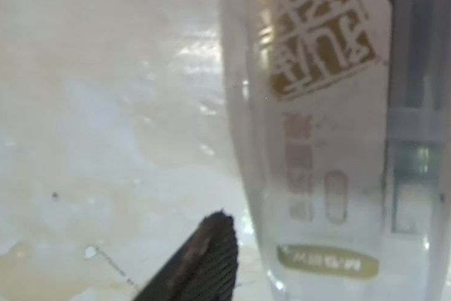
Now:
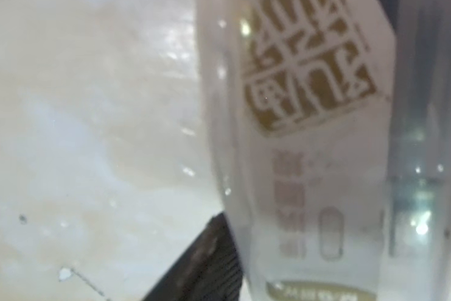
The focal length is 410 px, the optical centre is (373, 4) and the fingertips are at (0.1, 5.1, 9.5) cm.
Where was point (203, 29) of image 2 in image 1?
[226, 3]
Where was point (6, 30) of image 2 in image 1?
[53, 15]
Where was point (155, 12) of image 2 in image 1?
out of view
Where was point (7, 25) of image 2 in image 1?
[54, 10]
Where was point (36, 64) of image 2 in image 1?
[77, 46]
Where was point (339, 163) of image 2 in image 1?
[343, 125]
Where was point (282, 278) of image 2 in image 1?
[291, 242]
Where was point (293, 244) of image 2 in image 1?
[302, 207]
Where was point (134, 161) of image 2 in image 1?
[158, 140]
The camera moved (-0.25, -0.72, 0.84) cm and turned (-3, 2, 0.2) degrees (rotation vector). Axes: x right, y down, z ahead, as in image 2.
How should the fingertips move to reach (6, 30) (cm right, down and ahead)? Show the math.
Match in image 1: (53, 15)
Lens distortion: small
Corrected for the turn = (53, 15) rotated by (3, -2, -0.2) degrees = (29, -5)
Parallax in y = -5 - 30 = -35 px
Pixels from centre = -5 - 4 = -9 px
Depth = (focal length · move down - pixels from centre · move ahead) / parallax = (410 · (-0.72) - (-9) · 0.84) / (-35) = (-295.2 - (-7.56)) / (-35) = -287.64 / (-35) = 8.2 cm
Right of the camera = (x - centre x) · depth / focal length = (6 - 373) · 8.2 / 410 = -7.3 cm
Down from the camera = (y - centre y) · depth / focal length = (30 - 4) · 8.2 / 410 = 0.5 cm
From the fingertips = (right, down, depth) - fingertips = (-7.3, 0.5, 8.2) - (0.1, 5.1, 9.5) = (-7.4, -4.6, -1.3) cm
Between the fingers? no
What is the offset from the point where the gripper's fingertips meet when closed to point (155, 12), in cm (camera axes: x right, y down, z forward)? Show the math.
Match in image 1: out of view, so can't triangulate
Depth by eye ≈ 7.8 cm
Right of the camera = (x - centre x) · depth / focal length = (155 - 373) · 7.8 / 410 = -4.1 cm
Down from the camera = (y - centre y) · depth / focal length = (12 - 4) · 7.8 / 410 = 0.2 cm
From the fingertips = (right, down, depth) - fingertips = (-4.1, 0.2, 7.8) - (0.1, 5.1, 9.5) = (-4.2, -4.9, -1.7) cm
Between the fingers? no
